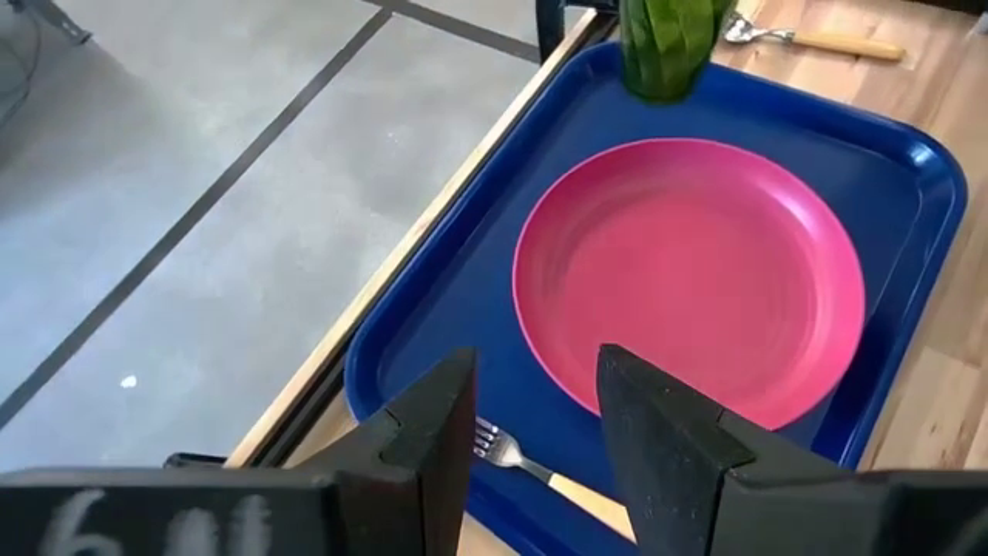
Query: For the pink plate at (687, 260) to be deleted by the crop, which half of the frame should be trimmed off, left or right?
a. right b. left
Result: a. right
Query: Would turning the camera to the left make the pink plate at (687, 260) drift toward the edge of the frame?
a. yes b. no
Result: a. yes
